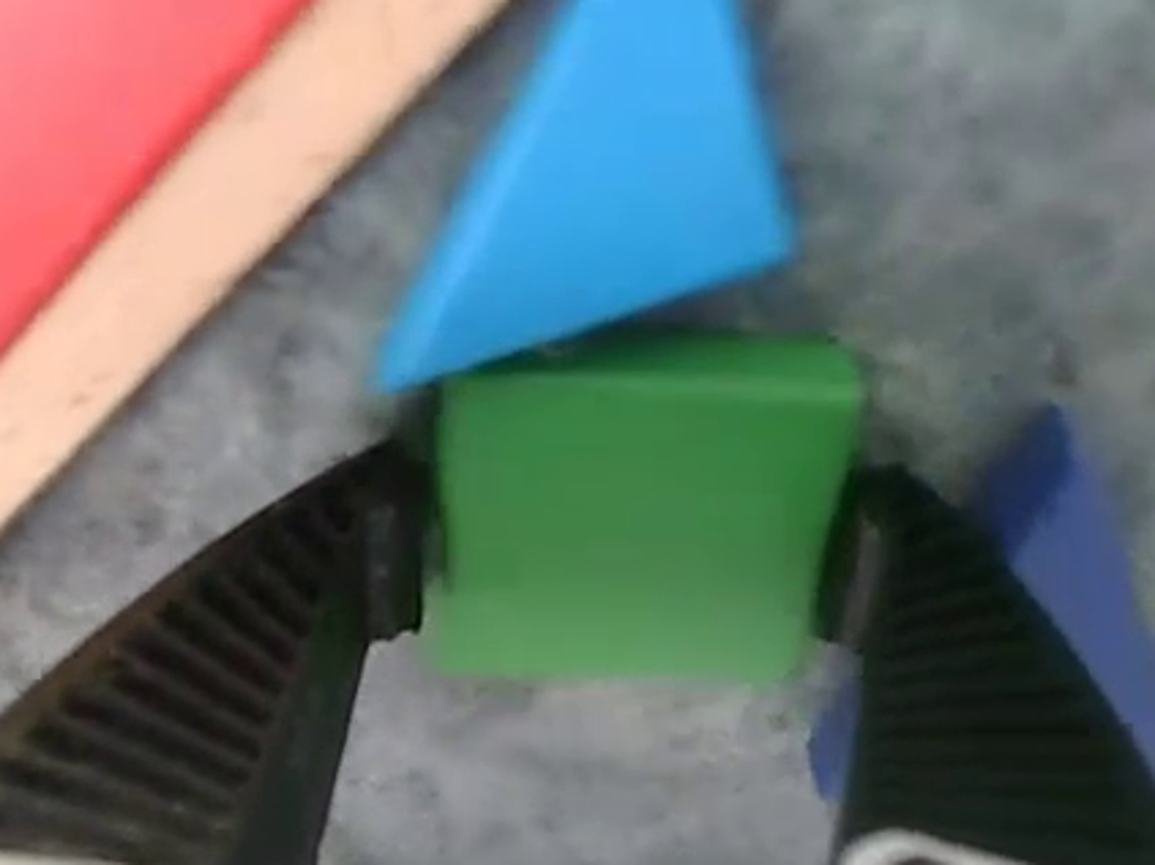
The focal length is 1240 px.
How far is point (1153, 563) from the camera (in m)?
0.116
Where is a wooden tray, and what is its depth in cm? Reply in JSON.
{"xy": [274, 178], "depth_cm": 9.2}
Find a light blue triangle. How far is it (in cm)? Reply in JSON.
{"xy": [615, 154], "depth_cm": 9.0}
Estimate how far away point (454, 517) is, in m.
0.116
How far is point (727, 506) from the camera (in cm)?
11.2
